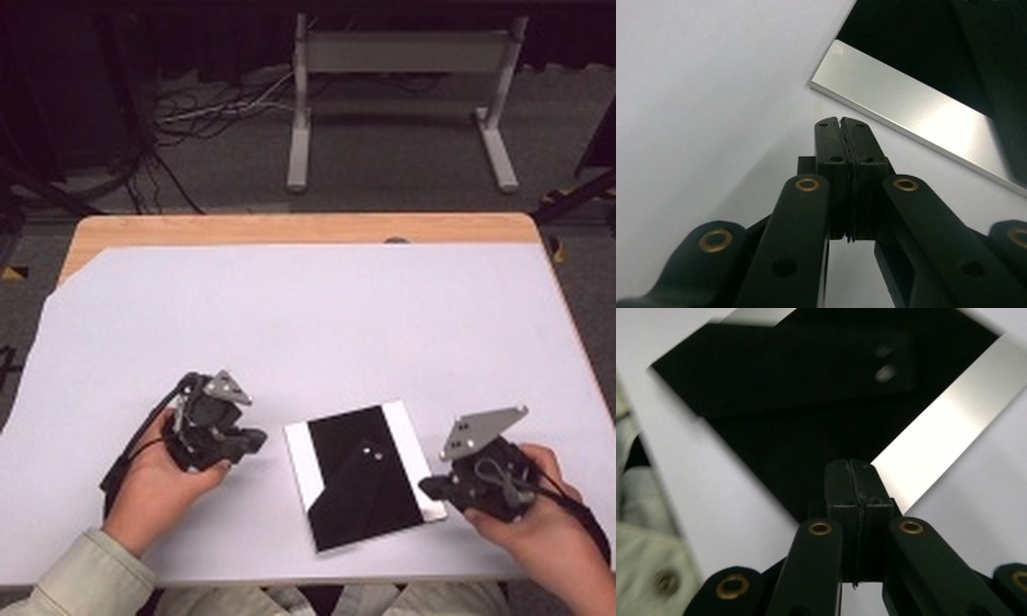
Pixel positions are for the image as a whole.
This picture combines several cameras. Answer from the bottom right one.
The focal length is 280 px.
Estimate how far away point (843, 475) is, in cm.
9.1
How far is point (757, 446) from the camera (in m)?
0.15
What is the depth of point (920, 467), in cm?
14.4
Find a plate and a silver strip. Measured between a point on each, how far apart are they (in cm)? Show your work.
Plate: at (962, 420), depth ≈ 15.0 cm
Silver strip: at (962, 398), depth ≈ 15.4 cm
Difference in the image plane ≈ 1.3 cm
Depth difference = 15.4 - 15.0 = 0.4 cm
Total distance = √(difference in the image plane² + depth difference²) = √(1.3² + 0.4²) = 1.4 cm
